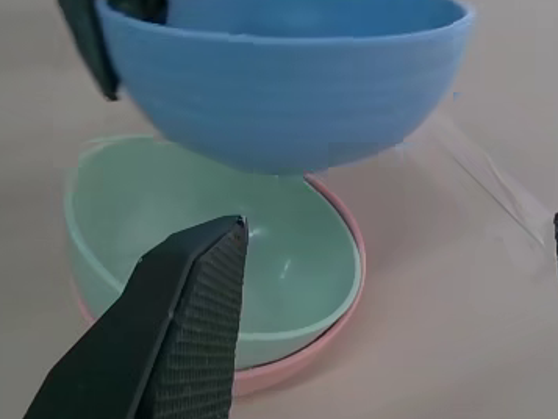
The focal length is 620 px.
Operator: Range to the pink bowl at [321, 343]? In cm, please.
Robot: 28.6 cm
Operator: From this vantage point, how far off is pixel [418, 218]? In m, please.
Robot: 0.381 m
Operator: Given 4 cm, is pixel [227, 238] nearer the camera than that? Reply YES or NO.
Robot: NO
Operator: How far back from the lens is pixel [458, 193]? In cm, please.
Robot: 40.3 cm
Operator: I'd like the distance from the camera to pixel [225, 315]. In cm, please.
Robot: 9.1 cm
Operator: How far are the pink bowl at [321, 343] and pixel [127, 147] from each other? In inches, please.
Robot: 4.9 in
